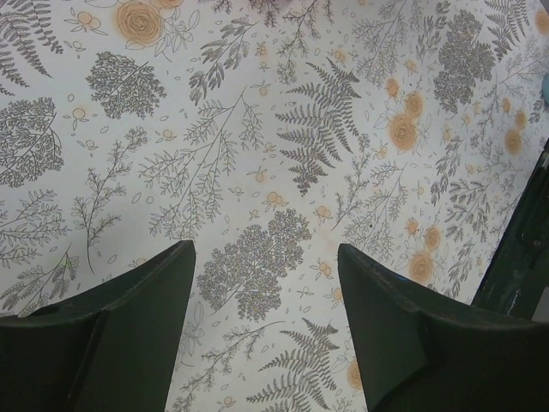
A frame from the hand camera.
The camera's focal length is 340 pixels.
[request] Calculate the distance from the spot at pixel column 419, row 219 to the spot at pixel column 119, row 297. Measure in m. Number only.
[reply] 0.410
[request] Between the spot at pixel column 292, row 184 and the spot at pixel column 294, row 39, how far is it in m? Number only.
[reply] 0.155
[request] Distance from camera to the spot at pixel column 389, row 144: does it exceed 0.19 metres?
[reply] Yes.
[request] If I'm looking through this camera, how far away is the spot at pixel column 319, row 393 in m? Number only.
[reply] 0.364
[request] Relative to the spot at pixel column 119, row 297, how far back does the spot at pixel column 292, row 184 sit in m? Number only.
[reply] 0.270
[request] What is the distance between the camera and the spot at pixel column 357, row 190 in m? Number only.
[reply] 0.387
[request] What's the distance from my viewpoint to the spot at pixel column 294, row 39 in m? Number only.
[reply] 0.358
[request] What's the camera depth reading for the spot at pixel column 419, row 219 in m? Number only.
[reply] 0.424
